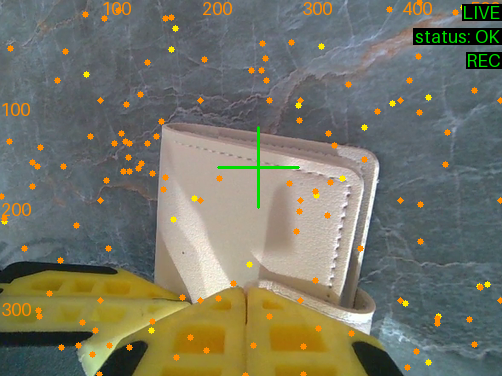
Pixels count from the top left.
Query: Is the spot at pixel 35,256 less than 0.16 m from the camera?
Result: no
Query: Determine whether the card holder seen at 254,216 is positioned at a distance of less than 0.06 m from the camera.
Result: no
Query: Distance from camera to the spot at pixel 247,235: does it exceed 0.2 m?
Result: no
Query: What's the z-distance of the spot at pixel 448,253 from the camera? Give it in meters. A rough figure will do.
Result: 0.09 m
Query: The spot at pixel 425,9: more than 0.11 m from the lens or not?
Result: no
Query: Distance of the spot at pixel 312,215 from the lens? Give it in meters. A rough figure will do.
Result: 0.09 m
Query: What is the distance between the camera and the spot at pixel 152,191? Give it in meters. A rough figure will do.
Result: 0.15 m
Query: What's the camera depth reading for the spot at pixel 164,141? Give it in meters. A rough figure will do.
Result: 0.11 m
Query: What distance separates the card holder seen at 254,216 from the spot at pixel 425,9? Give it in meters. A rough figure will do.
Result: 0.07 m
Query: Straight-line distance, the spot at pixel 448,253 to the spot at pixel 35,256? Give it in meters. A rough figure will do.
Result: 0.24 m
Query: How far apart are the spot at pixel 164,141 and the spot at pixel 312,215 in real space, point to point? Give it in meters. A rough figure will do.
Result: 0.06 m
